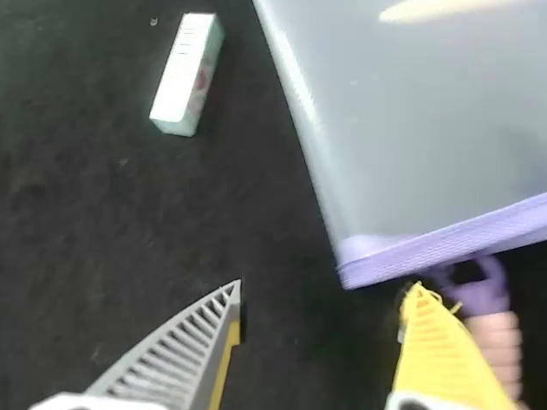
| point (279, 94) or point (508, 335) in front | Point (508, 335) |
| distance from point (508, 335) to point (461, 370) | 6.8 cm |
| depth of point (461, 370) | 8.0 cm |
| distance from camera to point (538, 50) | 16.2 cm |
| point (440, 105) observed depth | 16.6 cm |
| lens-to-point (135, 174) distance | 19.2 cm |
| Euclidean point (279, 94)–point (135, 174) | 8.0 cm |
